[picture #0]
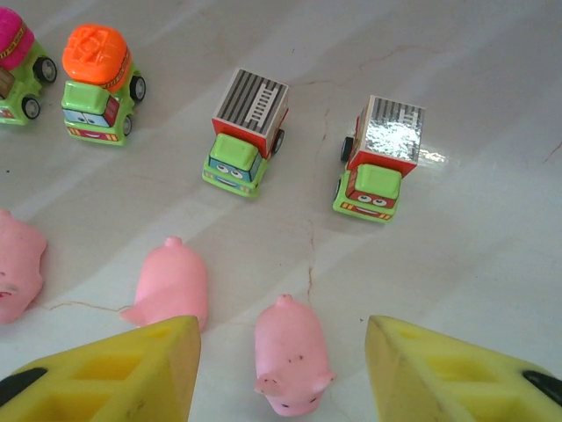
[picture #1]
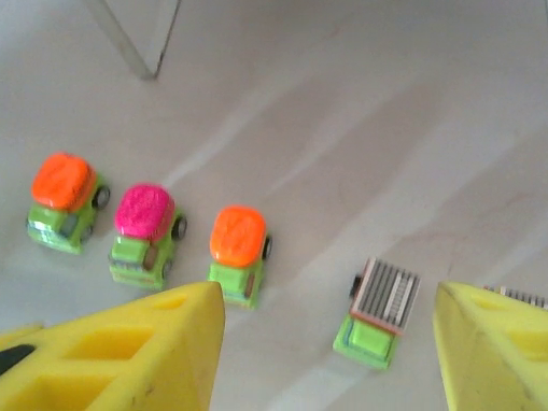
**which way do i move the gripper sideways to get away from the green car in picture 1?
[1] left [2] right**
[2] right

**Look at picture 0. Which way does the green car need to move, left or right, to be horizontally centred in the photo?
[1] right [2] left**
[1] right

